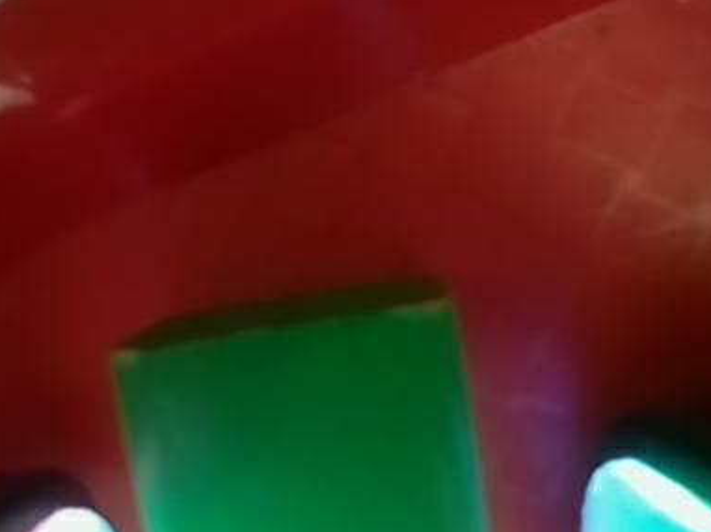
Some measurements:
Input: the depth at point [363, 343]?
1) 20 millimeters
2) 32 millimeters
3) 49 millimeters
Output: 3)
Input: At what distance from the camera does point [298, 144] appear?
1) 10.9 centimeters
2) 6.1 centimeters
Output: 2)
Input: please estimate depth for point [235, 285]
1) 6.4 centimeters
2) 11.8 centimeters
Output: 1)
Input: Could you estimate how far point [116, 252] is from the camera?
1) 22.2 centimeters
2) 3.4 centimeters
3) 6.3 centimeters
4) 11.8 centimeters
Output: 3)
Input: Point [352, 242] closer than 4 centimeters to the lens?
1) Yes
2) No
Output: 2)
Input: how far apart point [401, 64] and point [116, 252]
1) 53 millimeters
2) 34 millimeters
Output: 2)
